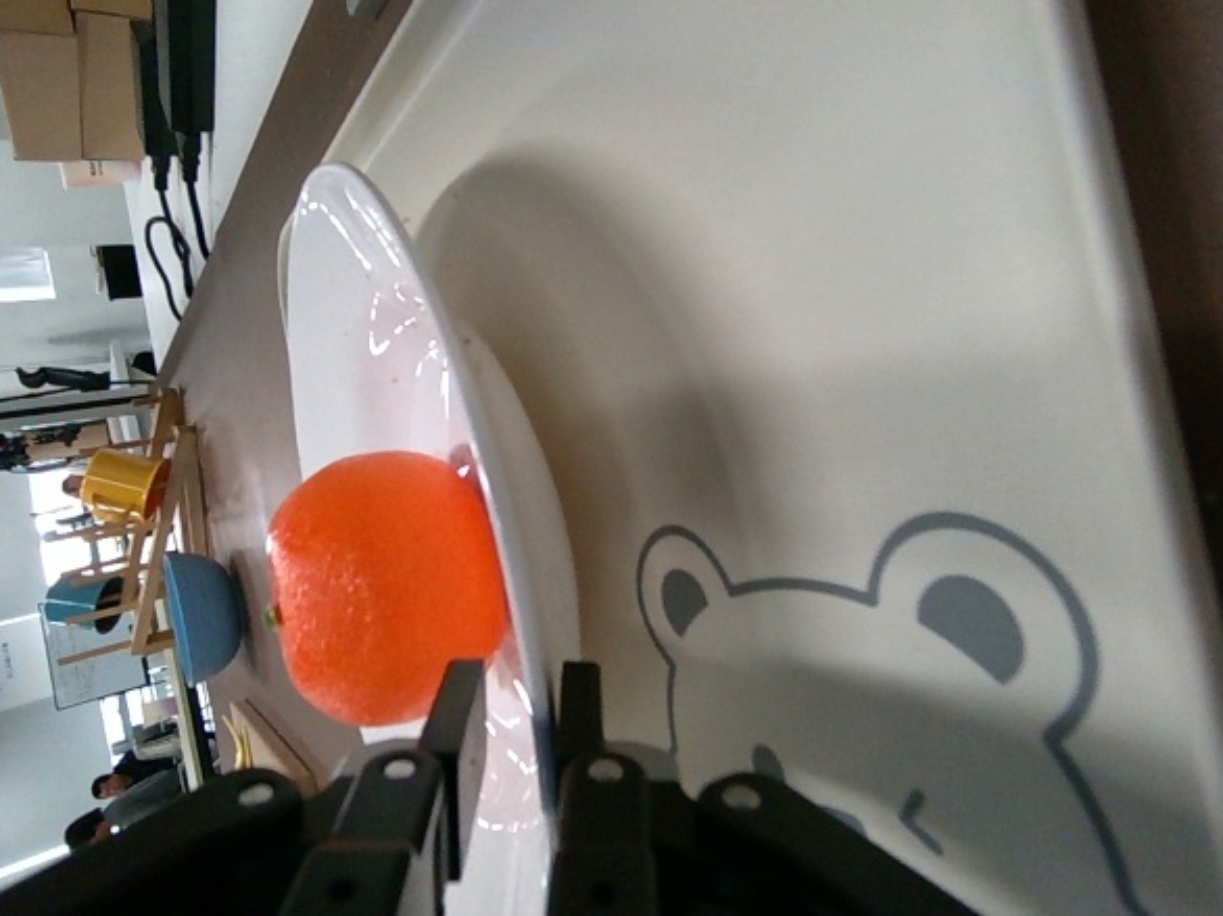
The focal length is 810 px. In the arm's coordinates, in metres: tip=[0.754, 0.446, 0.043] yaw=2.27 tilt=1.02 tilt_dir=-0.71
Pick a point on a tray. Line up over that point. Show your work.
Tray: pixel (779, 226)
Spot straight below the gripper: (684, 651)
Error right in the image ≈ 0.023 m
Error up in the image ≈ 0.096 m
Image right, in the arm's axes = (cos(yaw), sin(yaw)) = (cos(2.27), sin(2.27)) = (-0.644, 0.765)
Image up, in the arm's axes = (-sin(yaw), cos(yaw)) = (-0.765, -0.644)
Move = error right × image right + error up × image up = 0.023 × (-0.644, 0.765) + 0.096 × (-0.765, -0.644) = (-0.088, -0.044) m
Target = tip + move = (0.754, 0.446) + (-0.088, -0.044) = (0.666, 0.402) m
Length of the move = √((-0.088)² + (-0.044)²) = 0.098 m
Lined up already (within 0.02 m)? 0.098 ≥ 0.02, so no
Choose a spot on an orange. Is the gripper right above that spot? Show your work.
Orange: pixel (385, 583)
Spot straight below the gripper: (684, 651)
Error right in the image ≈ -0.053 m
Error up in the image ≈ 0.010 m
Image right, in the arm's axes = (cos(yaw), sin(yaw)) = (cos(2.27), sin(2.27)) = (-0.644, 0.765)
Image up, in the arm's axes = (-sin(yaw), cos(yaw)) = (-0.765, -0.644)
Move = error right × image right + error up × image up = -0.053 × (-0.644, 0.765) + 0.010 × (-0.765, -0.644) = (0.026, -0.047) m
Target = tip + move = (0.754, 0.446) + (0.026, -0.047) = (0.780, 0.399) m
Length of the move = √(0.026² + (-0.047)²) = 0.054 m
Lined up (within 0.02 m)? 0.054 ≥ 0.02, so no
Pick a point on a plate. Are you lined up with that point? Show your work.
Plate: pixel (355, 332)
Spot straight below the gripper: (684, 651)
Error right in the image ≈ -0.147 m
Error up in the image ≈ 0.058 m
Image right, in the arm's axes = (cos(yaw), sin(yaw)) = (cos(2.27), sin(2.27)) = (-0.644, 0.765)
Image up, in the arm's axes = (-sin(yaw), cos(yaw)) = (-0.765, -0.644)
Move = error right × image right + error up × image up = -0.147 × (-0.644, 0.765) + 0.058 × (-0.765, -0.644) = (0.050, -0.150) m
Target = tip + move = (0.754, 0.446) + (0.050, -0.150) = (0.804, 0.296) m
Length of the move = √(0.050² + (-0.150)²) = 0.158 m
Lined up (within 0.02 m)? 0.158 ≥ 0.02, so no
